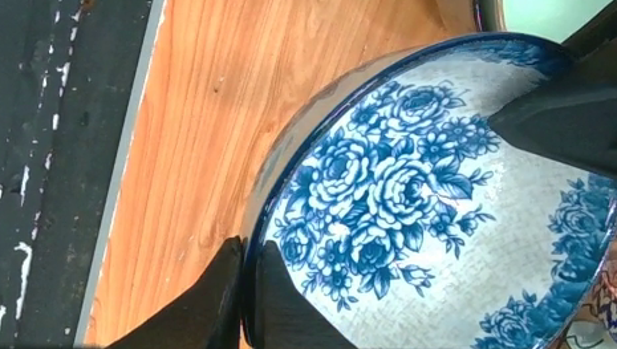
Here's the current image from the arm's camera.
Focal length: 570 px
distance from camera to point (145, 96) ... 272 mm
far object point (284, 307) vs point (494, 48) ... point (494, 48)
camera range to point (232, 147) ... 308 mm
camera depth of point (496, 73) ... 161 mm
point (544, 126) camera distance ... 163 mm
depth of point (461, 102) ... 176 mm
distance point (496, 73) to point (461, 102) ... 17 mm
